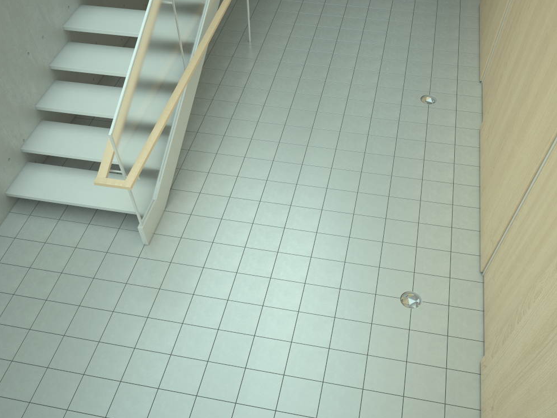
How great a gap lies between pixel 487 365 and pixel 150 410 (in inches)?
105

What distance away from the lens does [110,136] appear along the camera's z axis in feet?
13.2

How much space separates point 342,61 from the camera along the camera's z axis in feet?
23.3

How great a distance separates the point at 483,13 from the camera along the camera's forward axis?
7575 millimetres

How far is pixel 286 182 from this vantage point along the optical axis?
540 centimetres

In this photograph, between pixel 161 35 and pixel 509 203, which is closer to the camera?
pixel 509 203

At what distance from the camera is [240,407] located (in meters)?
3.49

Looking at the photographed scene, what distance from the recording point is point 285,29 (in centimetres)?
770

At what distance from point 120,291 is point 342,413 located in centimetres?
229

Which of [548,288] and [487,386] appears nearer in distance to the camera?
[548,288]

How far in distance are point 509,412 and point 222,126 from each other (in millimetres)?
4465

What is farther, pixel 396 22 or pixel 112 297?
pixel 396 22

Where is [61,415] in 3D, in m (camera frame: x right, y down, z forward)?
(-1.70, 1.55, 3.45)

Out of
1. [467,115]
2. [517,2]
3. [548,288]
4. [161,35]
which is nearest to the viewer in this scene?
[548,288]

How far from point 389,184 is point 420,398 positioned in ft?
8.12

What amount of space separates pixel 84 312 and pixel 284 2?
584cm

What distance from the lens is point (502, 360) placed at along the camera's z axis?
3274 mm

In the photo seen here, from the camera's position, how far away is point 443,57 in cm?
712

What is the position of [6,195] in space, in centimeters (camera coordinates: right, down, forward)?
(-275, -12, 509)

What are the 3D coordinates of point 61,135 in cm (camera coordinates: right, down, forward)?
(-227, -73, 547)

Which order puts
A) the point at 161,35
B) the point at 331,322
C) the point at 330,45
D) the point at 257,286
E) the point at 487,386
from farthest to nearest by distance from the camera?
1. the point at 330,45
2. the point at 161,35
3. the point at 257,286
4. the point at 331,322
5. the point at 487,386

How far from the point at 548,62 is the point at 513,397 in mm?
2527

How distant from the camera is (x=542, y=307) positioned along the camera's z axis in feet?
9.39
